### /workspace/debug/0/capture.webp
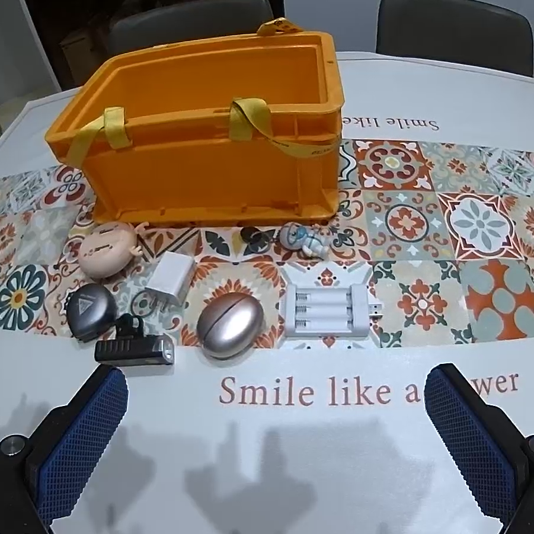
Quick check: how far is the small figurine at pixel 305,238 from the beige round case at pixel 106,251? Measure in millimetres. 203 millimeters
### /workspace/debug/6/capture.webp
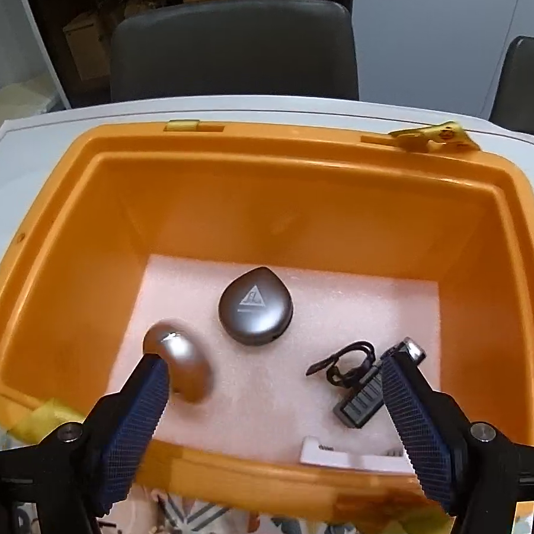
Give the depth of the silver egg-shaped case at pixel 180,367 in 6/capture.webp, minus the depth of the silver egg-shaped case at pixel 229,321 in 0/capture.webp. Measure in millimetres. -106 millimeters
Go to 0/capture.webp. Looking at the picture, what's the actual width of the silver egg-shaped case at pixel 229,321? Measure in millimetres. 61 millimeters
